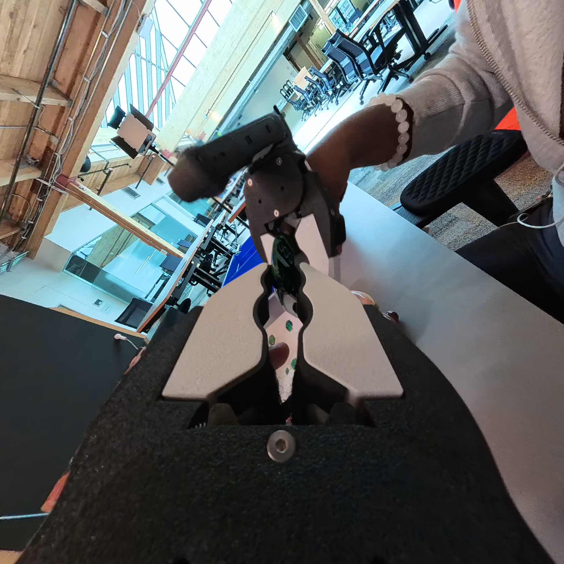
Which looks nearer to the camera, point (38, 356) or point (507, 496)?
point (507, 496)

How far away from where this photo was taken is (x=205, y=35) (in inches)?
192.29

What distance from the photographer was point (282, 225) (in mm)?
242

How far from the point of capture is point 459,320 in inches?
8.91

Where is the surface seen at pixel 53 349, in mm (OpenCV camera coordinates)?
(-370, 110, 384)

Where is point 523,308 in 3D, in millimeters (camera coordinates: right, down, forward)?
(198, 22, 195)

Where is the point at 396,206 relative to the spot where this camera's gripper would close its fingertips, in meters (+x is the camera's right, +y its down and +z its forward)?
(0.465, -0.299, 0.815)

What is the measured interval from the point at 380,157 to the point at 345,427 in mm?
283

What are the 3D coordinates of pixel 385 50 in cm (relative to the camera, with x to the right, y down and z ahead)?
(118.9, -264.4, 270.8)

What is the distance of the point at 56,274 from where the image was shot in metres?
4.756

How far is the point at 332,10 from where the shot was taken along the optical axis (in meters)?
4.738

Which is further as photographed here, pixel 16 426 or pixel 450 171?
pixel 450 171

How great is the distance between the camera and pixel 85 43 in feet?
10.047

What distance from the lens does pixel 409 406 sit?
60 mm

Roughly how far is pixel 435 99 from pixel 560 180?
0.146m

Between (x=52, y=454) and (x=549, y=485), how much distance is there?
480 millimetres

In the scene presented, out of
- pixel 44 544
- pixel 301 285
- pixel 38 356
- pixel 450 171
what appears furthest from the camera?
pixel 450 171

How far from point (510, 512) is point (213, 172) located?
0.178m

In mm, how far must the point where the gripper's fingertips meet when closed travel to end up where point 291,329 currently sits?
311

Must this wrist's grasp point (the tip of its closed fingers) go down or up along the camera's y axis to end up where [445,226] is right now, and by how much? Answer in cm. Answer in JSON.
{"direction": "up", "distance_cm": 27.8}

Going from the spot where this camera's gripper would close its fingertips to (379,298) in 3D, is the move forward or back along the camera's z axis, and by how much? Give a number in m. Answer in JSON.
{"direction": "forward", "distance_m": 0.177}

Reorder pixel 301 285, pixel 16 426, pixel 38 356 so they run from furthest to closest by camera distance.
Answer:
pixel 38 356, pixel 16 426, pixel 301 285

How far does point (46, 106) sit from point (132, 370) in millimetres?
5249

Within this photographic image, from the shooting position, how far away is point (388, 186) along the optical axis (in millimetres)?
1851

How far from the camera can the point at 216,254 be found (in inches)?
185.87

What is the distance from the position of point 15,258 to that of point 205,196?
6032mm

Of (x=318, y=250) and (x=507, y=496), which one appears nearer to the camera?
(x=507, y=496)
